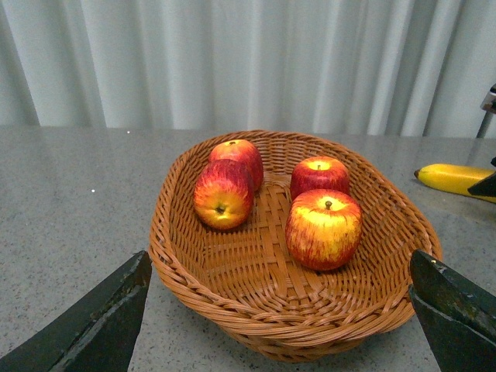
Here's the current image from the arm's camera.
In the pointing direction, the distance still to close between the jaws and the smaller apple seen at <318, 172> is 0.22 metres.
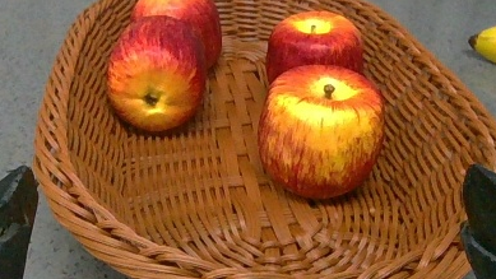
In the pointing direction, the distance still to close between the jaws and the smaller apple seen at <311, 37> is 0.22 metres.
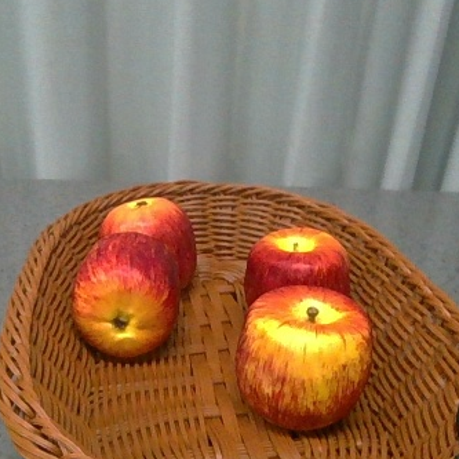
In the pointing direction, the distance still to close between the jaws and the smaller apple seen at <155, 217> is 0.27 metres.
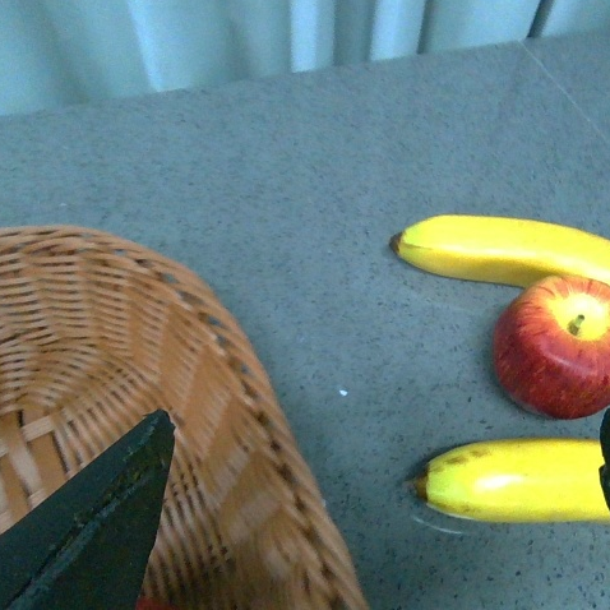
In the pointing direction, the distance still to close between the jaws and the apple seen at <568, 338> is 0.11 metres.
